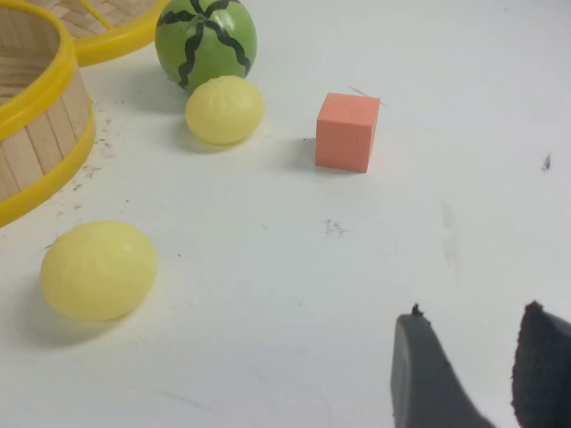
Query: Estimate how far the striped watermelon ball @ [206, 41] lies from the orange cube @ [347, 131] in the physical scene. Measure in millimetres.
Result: 120
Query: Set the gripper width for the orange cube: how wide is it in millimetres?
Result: 35
